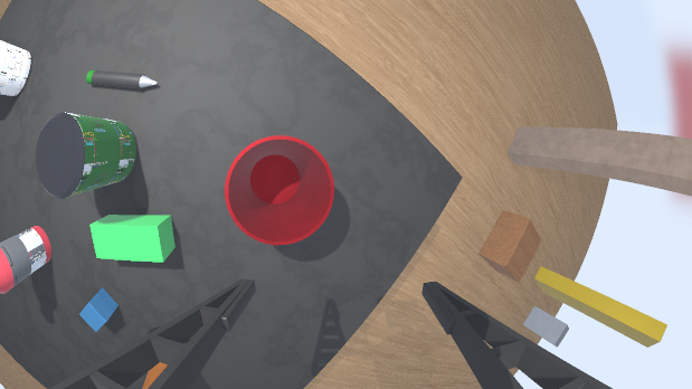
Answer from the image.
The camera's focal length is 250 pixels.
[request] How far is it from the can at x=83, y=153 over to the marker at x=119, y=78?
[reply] ~12.6 cm
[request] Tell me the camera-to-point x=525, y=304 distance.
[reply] Looks like 191.5 cm.
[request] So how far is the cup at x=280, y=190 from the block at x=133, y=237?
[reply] Around 17.7 cm, point to point.
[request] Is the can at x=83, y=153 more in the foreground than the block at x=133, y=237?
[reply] yes
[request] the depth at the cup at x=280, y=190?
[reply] Around 27.8 cm.
